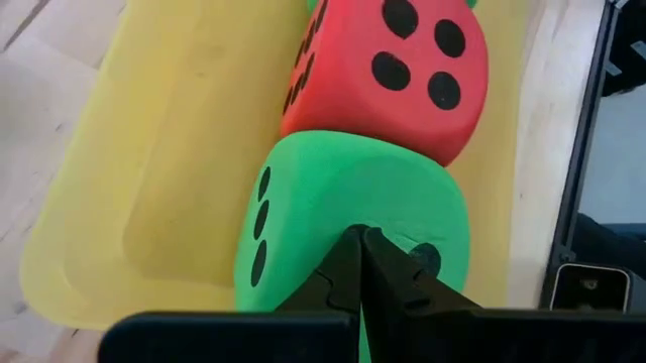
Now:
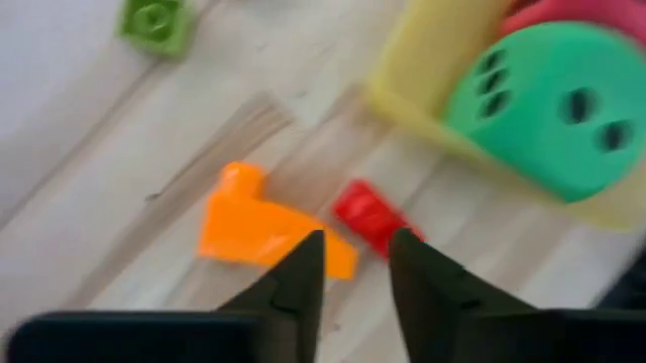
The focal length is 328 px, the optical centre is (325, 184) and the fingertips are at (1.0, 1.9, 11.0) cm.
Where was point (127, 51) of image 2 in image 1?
out of view
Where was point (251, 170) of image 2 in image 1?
out of view
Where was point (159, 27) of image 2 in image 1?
out of view
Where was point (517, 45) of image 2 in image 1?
[275, 162]
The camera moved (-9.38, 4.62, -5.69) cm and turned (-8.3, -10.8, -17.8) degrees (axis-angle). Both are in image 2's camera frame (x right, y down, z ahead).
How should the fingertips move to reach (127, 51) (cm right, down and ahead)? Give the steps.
Match in image 1: out of view, so can't triangulate
Estimated depth ~ 20.4 cm
Right of the camera ~ -12.5 cm
Down from the camera ~ -8.4 cm
From the fingertips = (right, down, depth) - fingertips = (-12.5, -8.4, 20.4) - (1.0, 1.9, 11.0) = (-13.5, -10.3, 9.4) cm
Would the fingertips close on that exact spot? no
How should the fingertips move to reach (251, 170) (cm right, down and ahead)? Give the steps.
Match in image 1: out of view, so can't triangulate
Estimated depth ~ 20.5 cm
Right of the camera = (x - centre x) * depth / focal length = (251 - 325) * 20.5 / 328 = -4.6 cm
Down from the camera = (y - centre y) * depth / focal length = (170 - 184) * 20.5 / 328 = -0.9 cm
From the fingertips = (right, down, depth) - fingertips = (-4.6, -0.9, 20.5) - (1.0, 1.9, 11.0) = (-5.6, -2.8, 9.5) cm
Would the fingertips close on that exact spot? no
